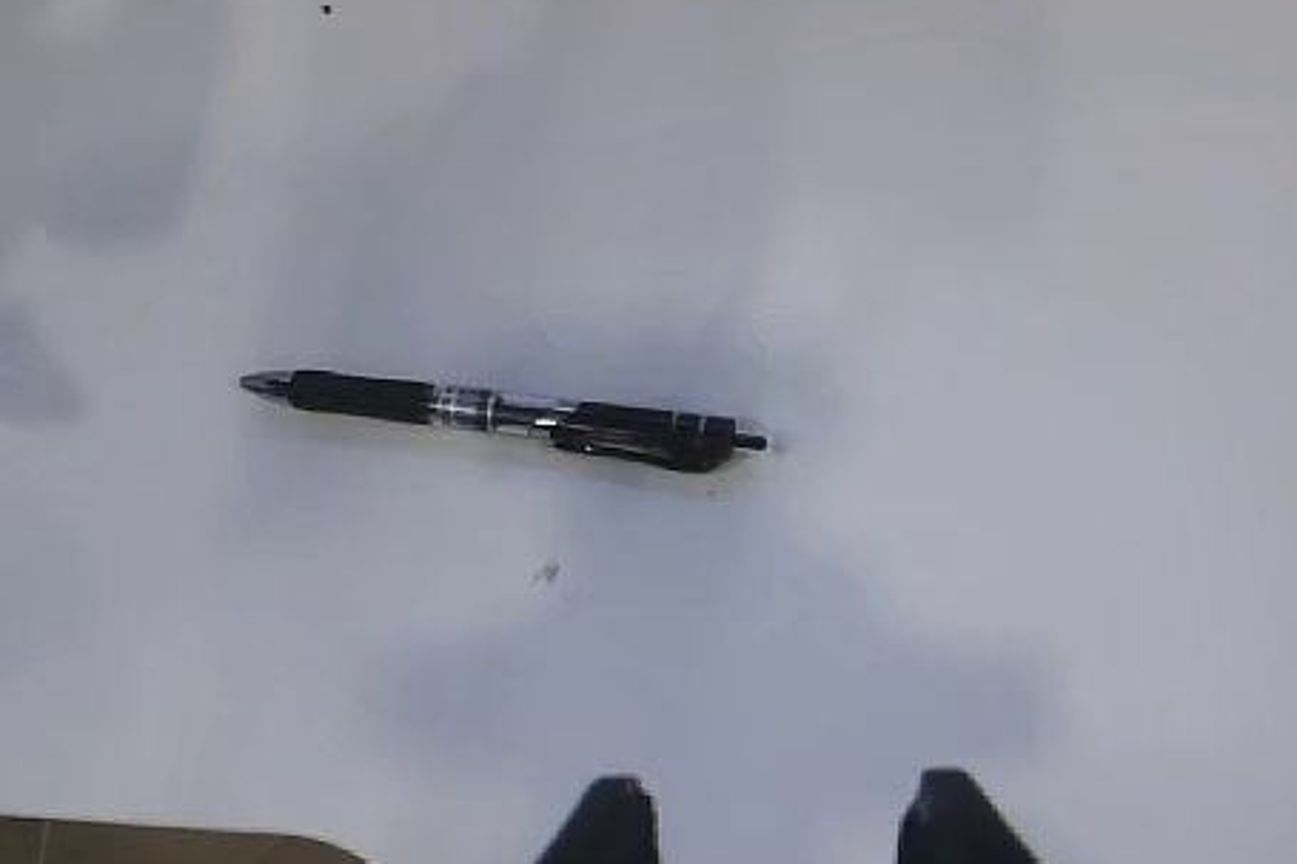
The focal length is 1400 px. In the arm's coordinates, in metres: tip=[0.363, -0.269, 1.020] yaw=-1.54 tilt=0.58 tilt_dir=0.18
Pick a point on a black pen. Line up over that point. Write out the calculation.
Black pen: at (671, 440)
Going straight down, the gripper lands at: (839, 756)
Error right in the picture ≈ -0.043 m
Error up in the picture ≈ 0.083 m
Picture right, in the arm's axes = (cos(yaw), sin(yaw)) = (cos(-1.54), sin(-1.54)) = (0.031, -1.000)
Picture up, in the arm's axes = (-sin(yaw), cos(yaw)) = (1.000, 0.031)
Move = error right × picture right + error up × picture up = -0.043 × (0.031, -1.000) + 0.083 × (1.000, 0.031) = (0.082, 0.046) m
New position = tip + move = (0.363, -0.269) + (0.082, 0.046) = (0.445, -0.223) m
Distance to move = √(0.082² + 0.046²) = 0.094 m
Lined up to begin with (within 0.02 m)? 0.094 ≥ 0.02, so no
